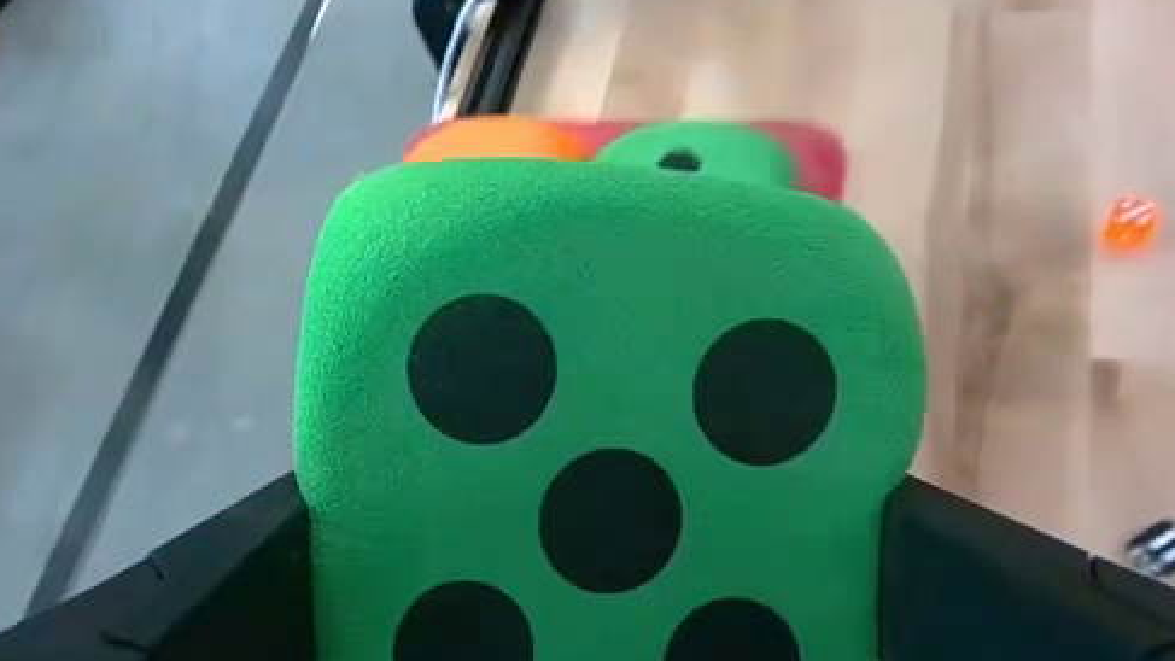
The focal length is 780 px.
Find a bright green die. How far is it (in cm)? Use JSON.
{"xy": [609, 502], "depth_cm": 8.8}
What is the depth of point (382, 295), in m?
0.085
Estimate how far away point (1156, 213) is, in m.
0.292
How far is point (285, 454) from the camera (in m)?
1.431
